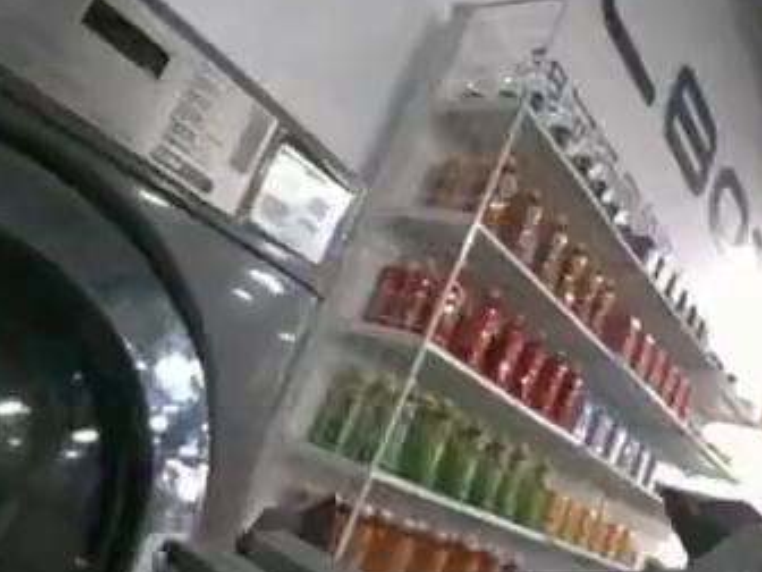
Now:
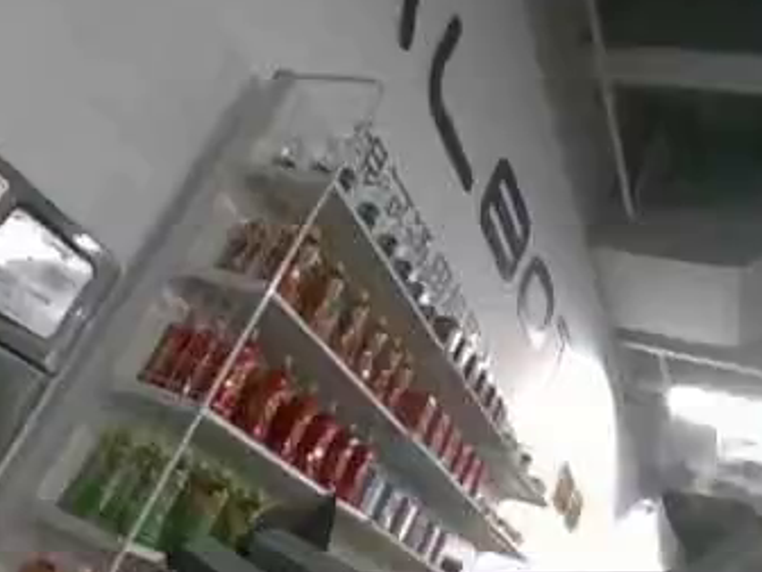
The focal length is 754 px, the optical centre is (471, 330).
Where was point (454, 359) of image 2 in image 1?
[655, 279]
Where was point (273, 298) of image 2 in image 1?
[479, 230]
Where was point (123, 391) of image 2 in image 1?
[349, 332]
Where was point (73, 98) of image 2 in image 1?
[280, 60]
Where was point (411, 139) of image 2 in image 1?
[587, 56]
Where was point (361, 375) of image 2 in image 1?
[566, 301]
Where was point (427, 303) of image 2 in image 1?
[623, 222]
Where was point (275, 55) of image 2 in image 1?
out of view
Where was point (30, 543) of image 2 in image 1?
[288, 475]
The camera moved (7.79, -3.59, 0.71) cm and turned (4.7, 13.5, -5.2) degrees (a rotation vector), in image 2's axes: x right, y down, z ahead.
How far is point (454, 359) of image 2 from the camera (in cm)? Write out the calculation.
In image 1: (655, 279)
Lens distortion: small
Without the rotation = (655, 279) rotated by (-4.7, -13.5, 5.2) degrees = (475, 350)
Shift in x = 475 - 454 = 21 px
Pixels from centre = 475 - 471 = 4 px
Depth = (focal length * move right - pixels from centre * move ahead) / shift = (754 * 7.79 - 4 * 0.71) / 21 = (5873.66 - 2.84) / 21 = 5870.82 / 21 = 279.6 cm
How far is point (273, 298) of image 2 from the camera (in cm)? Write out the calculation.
In image 1: (479, 230)
Lens distortion: small
Without the rotation = (479, 230) rotated by (-4.7, -13.5, 5.2) degrees = (306, 284)
Shift in x = 306 - 273 = 33 px
Pixels from centre = 306 - 471 = -165 px
Depth = (focal length * move right - pixels from centre * move ahead) / shift = (754 * 7.79 - (-165) * 0.71) / 33 = (5873.66 - (-117.15)) / 33 = 5990.81 / 33 = 181.5 cm
